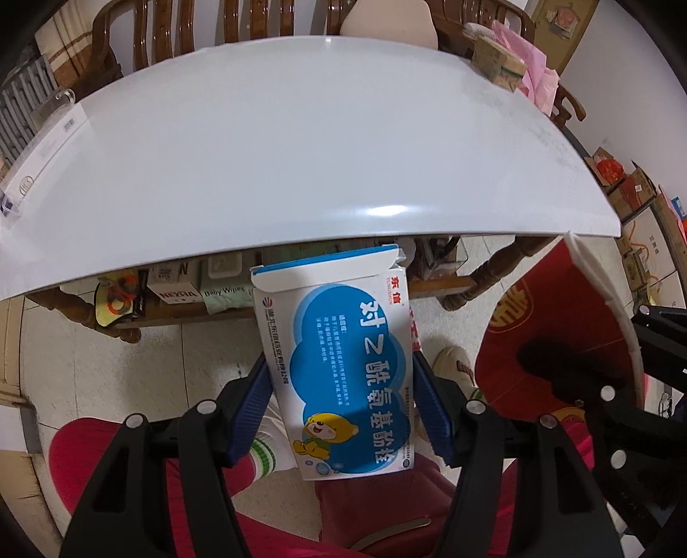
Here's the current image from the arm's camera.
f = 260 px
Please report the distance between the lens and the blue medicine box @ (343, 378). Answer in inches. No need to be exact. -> It's about 4 inches away.
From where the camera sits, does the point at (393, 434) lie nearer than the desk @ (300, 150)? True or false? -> true
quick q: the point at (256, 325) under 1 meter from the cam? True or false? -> true
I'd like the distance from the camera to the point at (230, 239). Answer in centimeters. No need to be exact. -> 15 centimeters from the camera.
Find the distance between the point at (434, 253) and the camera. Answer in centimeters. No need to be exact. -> Close to 49 centimeters.
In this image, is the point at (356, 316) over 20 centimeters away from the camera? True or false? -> false
